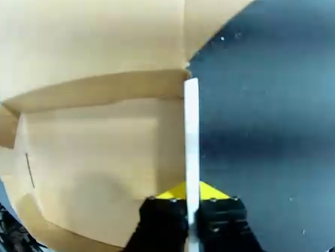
Input: For this photo, is the surface at (x=244, y=15) or the upright side wall at pixel (x=191, y=123) closer to the camera?
Output: the upright side wall at pixel (x=191, y=123)
Input: For this photo, is the surface at (x=92, y=202) or the surface at (x=292, y=136) closer to the camera?
Output: the surface at (x=292, y=136)
Input: what is distance between the upright side wall at pixel (x=191, y=123) and the surface at (x=92, y=202)
Output: 4.6 inches
Input: Find the depth of the surface at (x=173, y=108).
Output: 4.2 inches
Input: Calculate the distance from the surface at (x=277, y=117) to the surface at (x=244, y=15).
Output: 3.6 inches
Input: Is the surface at (x=118, y=155) less than 2 inches away from where the picture was taken? (Y/N)
Output: N
Input: What's the camera depth reading for the surface at (x=277, y=117)?
Output: 3.8 inches
